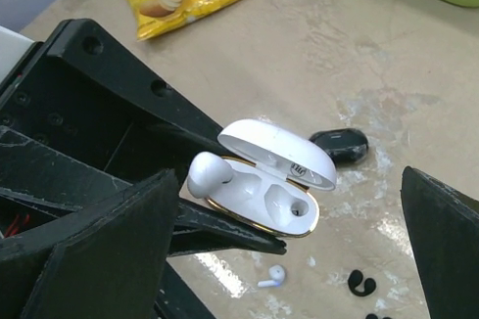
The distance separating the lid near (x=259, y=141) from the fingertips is 1.8 centimeters.
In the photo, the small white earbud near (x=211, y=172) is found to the left of the gripper.
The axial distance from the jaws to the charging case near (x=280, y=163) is 0.9 centimeters.
